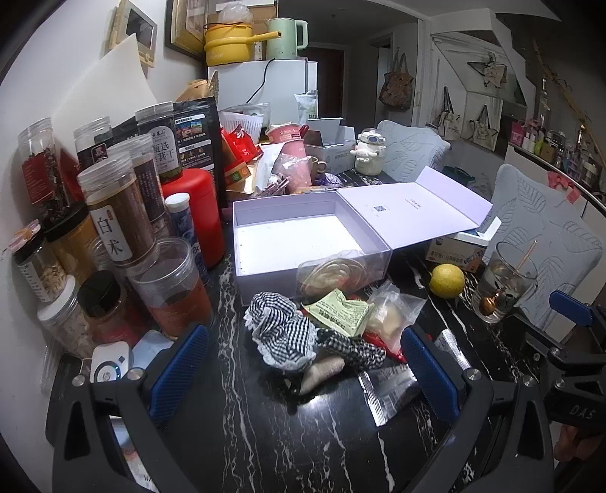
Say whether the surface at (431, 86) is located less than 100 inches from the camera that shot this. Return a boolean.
true
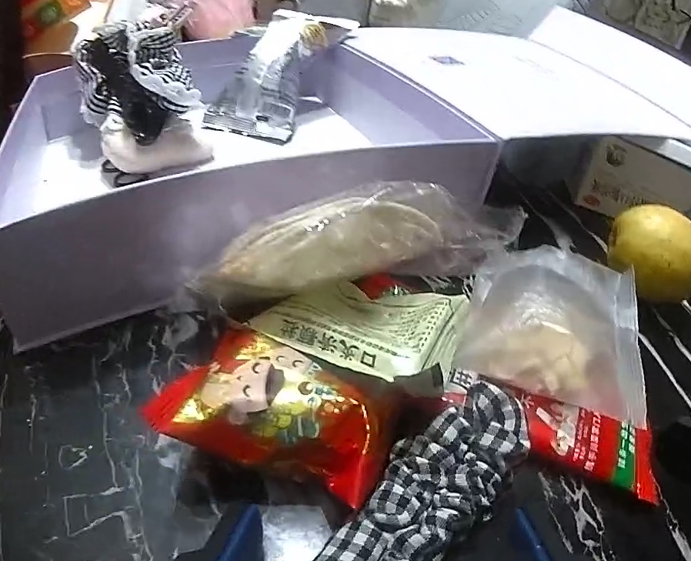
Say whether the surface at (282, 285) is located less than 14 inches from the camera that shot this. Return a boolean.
true
